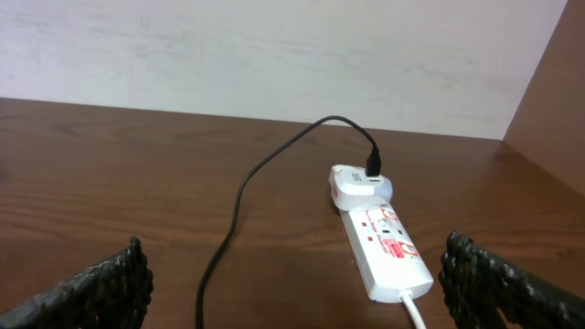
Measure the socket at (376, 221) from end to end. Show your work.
Actual span ≈ 14.7 cm
Edges: (356, 167), (403, 294)
Apparent span = √((403 − 356)² + (294 − 167)²) = 135 px
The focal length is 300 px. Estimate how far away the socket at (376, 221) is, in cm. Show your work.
Distance from the camera = focal length × actual span ÷ apparent span = 300 × 14.7 ÷ 135 = 32.7 cm
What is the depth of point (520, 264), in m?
0.337
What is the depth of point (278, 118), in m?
0.618
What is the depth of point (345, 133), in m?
0.594
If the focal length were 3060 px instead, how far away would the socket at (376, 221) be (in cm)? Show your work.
Distance from the camera = focal length × actual span ÷ apparent span = 3060 × 14.7 ÷ 135 = 333.2 cm
